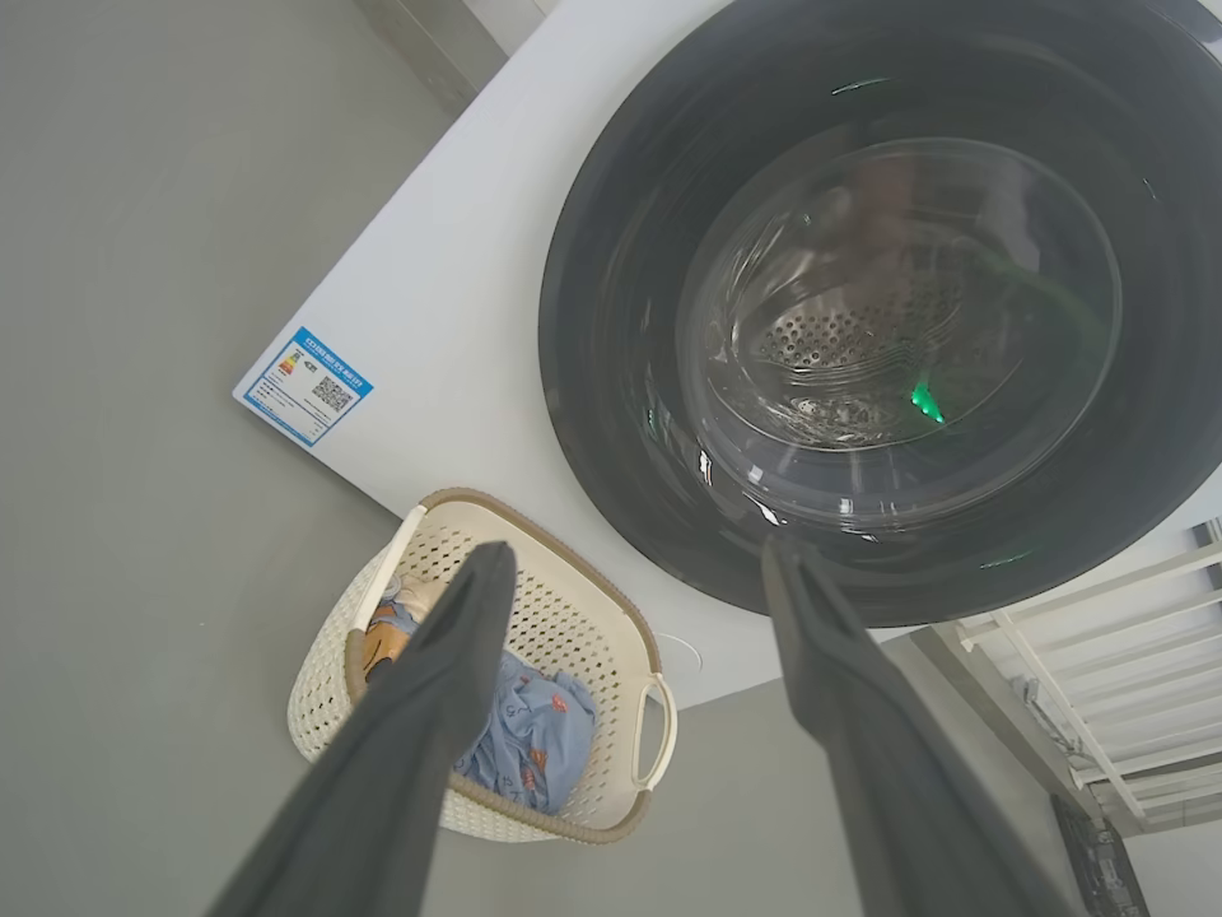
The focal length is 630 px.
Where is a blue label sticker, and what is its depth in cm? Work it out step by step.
Location: (308, 386)
Endpoints: (272, 362), (338, 419)
Size in pixels = sqrt((338 - 272)**2 + (419 - 362)**2) = 87 px
Real size ~ 6.6 cm
Depth = focal length * real size / size in pixels = 630 * 6.6 / 87 = 47.8 cm
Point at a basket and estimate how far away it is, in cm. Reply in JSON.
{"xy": [581, 632], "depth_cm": 63.0}
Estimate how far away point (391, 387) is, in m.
0.495
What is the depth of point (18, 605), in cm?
36.3
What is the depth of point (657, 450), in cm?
48.0
